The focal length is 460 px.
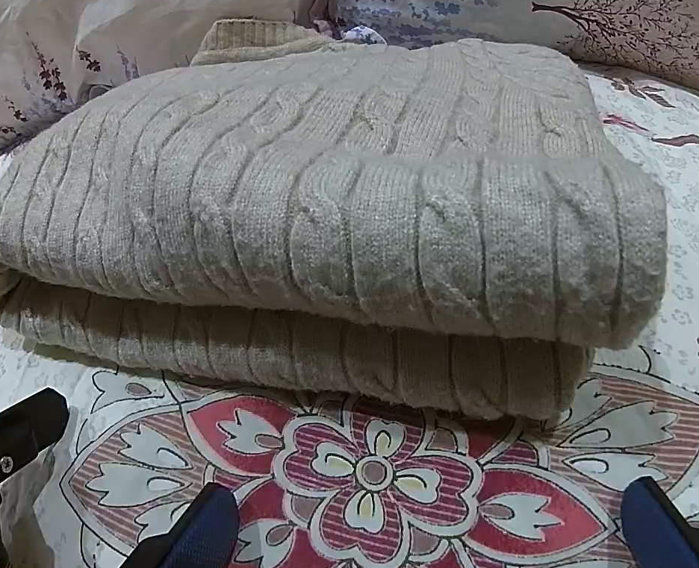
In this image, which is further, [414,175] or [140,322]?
[140,322]

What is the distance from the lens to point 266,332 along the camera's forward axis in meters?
0.117

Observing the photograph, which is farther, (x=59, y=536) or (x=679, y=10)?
(x=679, y=10)

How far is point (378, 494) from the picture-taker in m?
0.100

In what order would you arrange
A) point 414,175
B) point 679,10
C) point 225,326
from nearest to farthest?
point 414,175 → point 225,326 → point 679,10

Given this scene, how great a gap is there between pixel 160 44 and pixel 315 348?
12.09 inches

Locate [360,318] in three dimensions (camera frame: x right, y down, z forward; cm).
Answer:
(0.2, 0.7, 9.8)

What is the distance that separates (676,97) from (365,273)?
0.918ft

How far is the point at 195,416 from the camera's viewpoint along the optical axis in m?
0.124

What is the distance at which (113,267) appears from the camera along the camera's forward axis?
115mm

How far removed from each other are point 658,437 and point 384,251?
0.281ft

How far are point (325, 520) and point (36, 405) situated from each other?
9.3 cm

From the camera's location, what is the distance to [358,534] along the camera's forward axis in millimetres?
94

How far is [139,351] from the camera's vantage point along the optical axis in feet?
0.434

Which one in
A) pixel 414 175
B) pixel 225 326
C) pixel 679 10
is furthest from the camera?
pixel 679 10

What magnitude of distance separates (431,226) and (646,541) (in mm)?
81

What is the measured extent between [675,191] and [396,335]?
0.151 m

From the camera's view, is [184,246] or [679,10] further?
[679,10]

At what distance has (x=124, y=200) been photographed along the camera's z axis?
0.113 m

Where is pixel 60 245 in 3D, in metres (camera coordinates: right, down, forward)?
(-0.088, -0.015, 0.120)

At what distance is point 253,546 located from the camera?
96 millimetres

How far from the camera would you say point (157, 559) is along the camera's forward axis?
72mm

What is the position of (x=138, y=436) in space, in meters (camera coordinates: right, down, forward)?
(-0.064, 0.042, 0.122)
